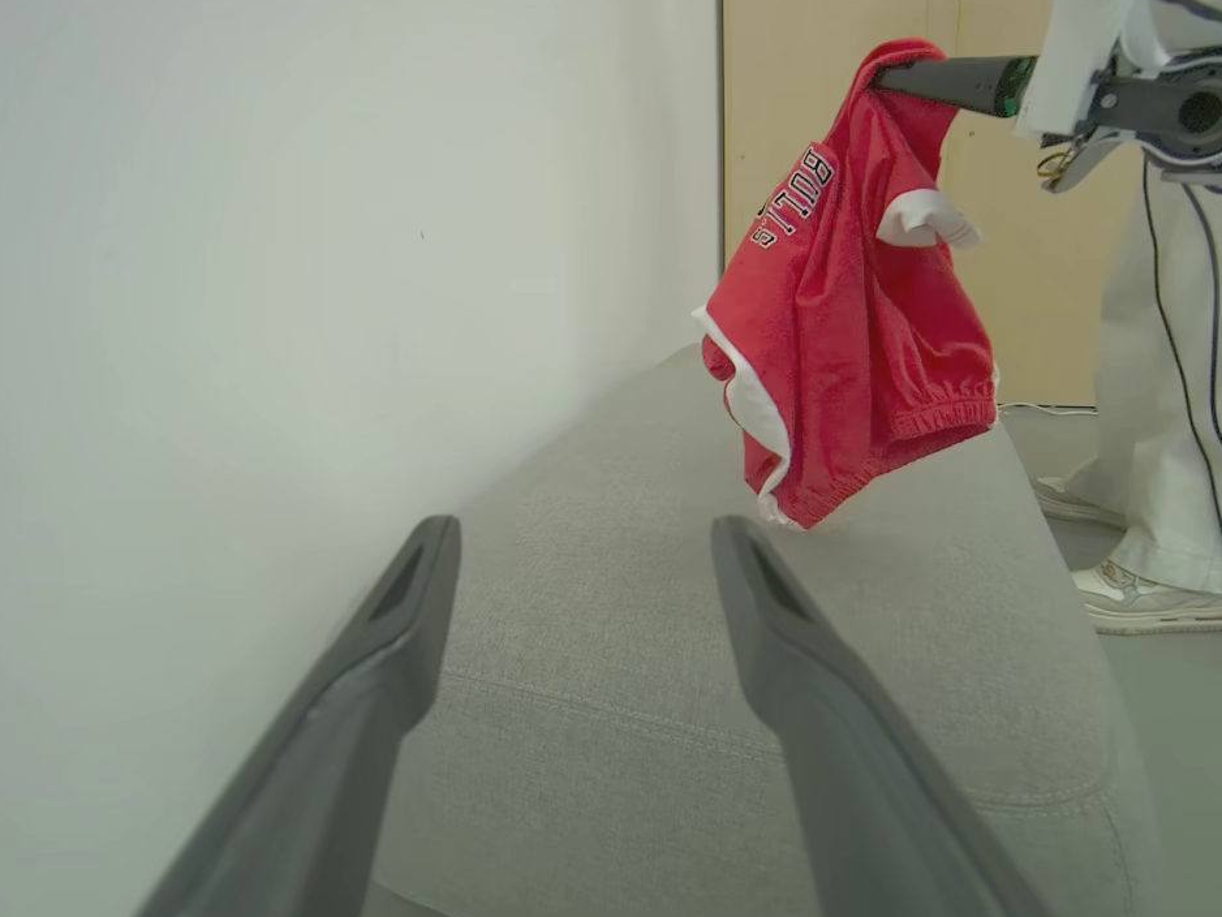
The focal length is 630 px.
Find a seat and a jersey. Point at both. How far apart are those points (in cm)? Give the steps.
Seat: at (938, 607), depth ≈ 39.1 cm
Jersey: at (847, 345), depth ≈ 35.7 cm
Difference across the image ≈ 17.1 cm
Depth difference = 39.1 − 35.7 = 3.4 cm
Total distance = √(difference across the image² + depth difference²) = √(17.1² + 3.4²) = 17.4 cm
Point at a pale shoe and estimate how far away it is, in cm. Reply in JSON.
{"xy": [1152, 599], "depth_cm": 85.8}
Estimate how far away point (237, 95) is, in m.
0.460
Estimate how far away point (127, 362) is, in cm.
43.1
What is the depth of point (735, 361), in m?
0.371
